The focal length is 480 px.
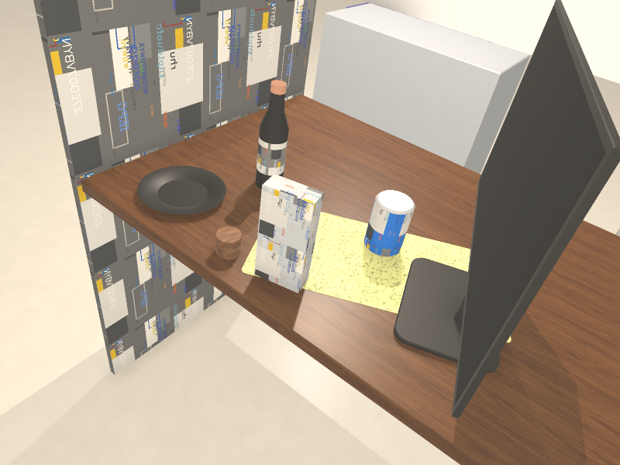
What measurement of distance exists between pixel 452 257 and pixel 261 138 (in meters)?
0.451

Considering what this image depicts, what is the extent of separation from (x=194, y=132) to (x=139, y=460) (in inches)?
33.07

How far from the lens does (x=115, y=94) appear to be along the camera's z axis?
943 millimetres

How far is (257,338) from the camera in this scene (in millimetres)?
1553

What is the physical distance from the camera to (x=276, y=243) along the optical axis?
2.515 feet

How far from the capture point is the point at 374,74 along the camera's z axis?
6.667 ft

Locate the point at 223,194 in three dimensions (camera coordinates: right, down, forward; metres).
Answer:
(-0.177, -0.077, 0.976)

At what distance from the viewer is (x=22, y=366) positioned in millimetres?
1363

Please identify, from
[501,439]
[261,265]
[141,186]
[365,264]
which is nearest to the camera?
[501,439]

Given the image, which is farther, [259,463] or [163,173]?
[259,463]

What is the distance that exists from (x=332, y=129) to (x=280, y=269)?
62.8 centimetres

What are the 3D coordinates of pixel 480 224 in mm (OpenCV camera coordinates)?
(279, -13, 779)

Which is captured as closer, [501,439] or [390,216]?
[501,439]

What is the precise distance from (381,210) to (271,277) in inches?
9.10

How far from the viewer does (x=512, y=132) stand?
75.7 centimetres

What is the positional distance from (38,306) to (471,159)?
5.660 ft

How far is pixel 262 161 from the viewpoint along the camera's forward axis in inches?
39.18

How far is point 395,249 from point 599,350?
38.0 centimetres

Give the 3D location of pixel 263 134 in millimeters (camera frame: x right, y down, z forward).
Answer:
(-95, -198, 959)

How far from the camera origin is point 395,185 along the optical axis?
1.125 metres

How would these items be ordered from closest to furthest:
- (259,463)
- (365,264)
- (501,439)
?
(501,439) < (365,264) < (259,463)

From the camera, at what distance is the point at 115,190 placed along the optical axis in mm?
962

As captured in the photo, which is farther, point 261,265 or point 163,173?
point 163,173
